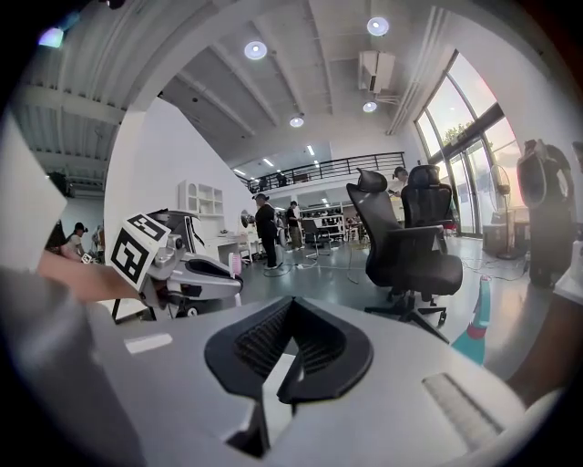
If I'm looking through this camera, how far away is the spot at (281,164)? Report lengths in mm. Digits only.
6666
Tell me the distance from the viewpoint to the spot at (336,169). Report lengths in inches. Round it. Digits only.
210
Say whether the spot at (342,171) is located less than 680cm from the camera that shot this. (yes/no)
Yes.
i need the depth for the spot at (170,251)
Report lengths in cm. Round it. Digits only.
16
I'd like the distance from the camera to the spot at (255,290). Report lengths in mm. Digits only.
1763
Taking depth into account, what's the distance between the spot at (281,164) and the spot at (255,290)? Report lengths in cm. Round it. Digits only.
644
